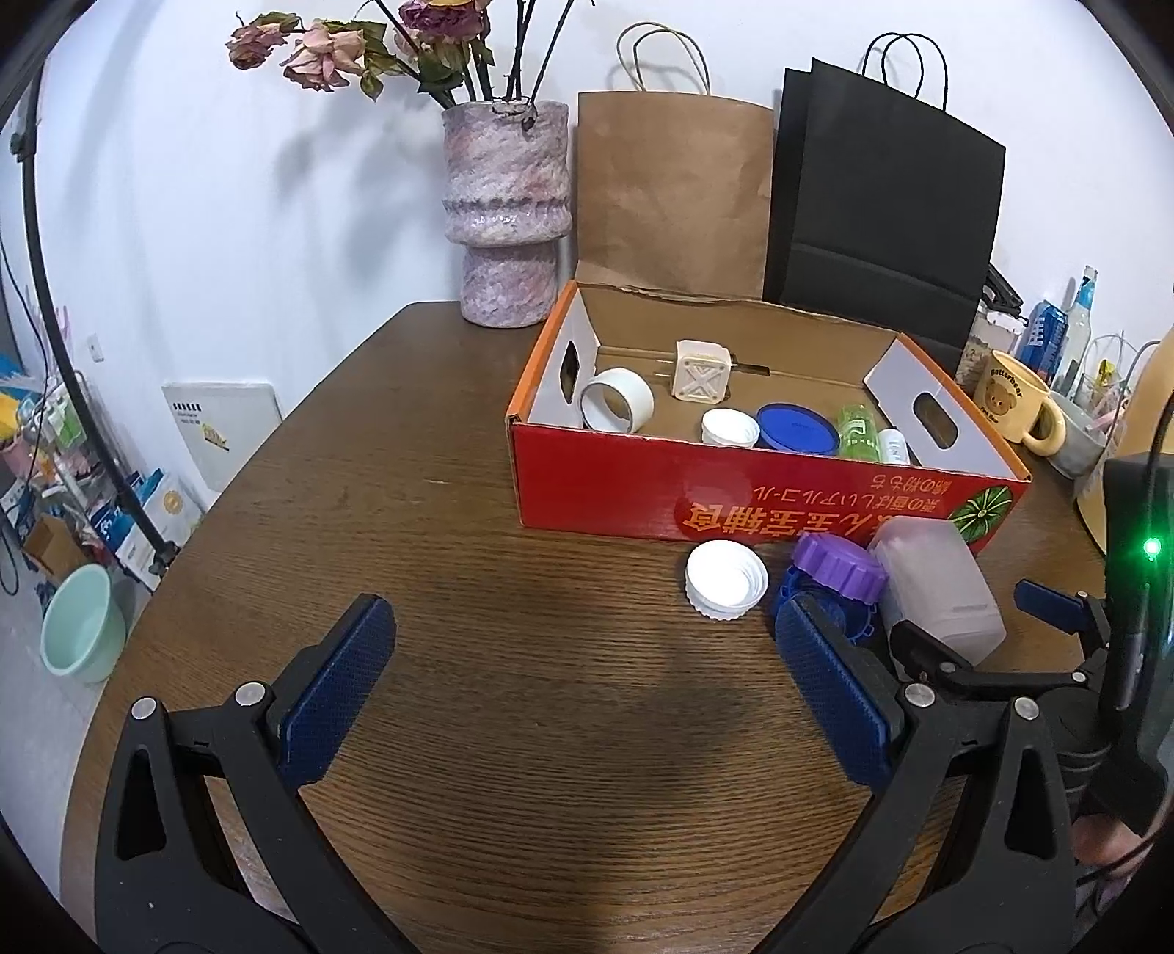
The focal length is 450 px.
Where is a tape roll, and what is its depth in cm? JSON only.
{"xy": [617, 401], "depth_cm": 29.6}
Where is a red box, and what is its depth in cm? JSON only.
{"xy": [734, 507], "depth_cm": 21.5}
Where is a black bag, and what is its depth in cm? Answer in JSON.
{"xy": [881, 213], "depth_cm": 31.7}
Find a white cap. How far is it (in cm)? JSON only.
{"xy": [725, 580], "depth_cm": 20.0}
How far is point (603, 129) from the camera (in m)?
0.37
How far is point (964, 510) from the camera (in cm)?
20.0
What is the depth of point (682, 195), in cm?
38.2
